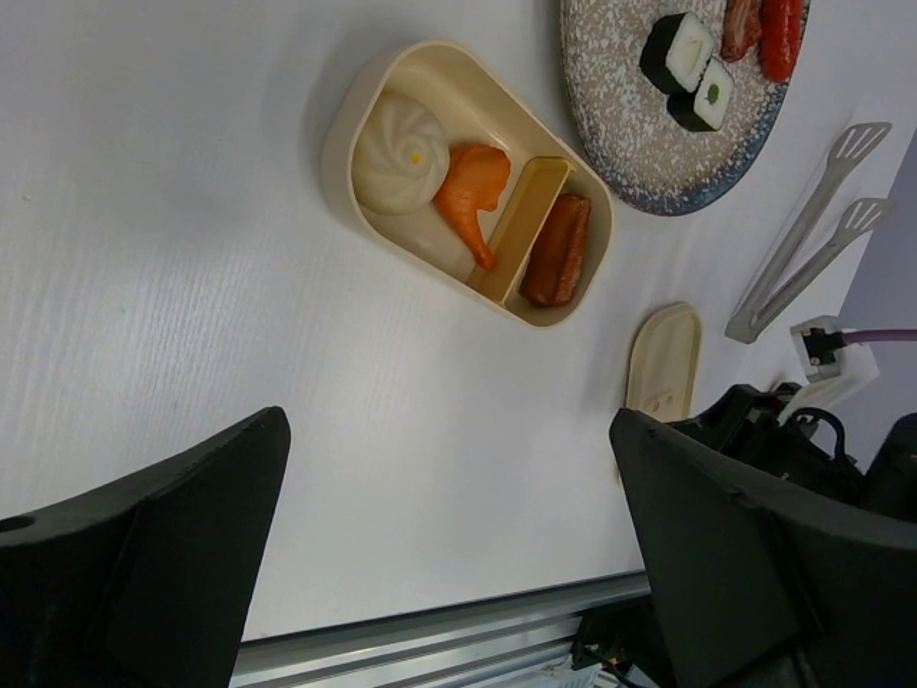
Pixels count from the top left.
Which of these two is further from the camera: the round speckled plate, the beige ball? round speckled plate
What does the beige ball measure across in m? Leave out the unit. 0.048
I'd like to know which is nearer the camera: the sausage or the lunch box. lunch box
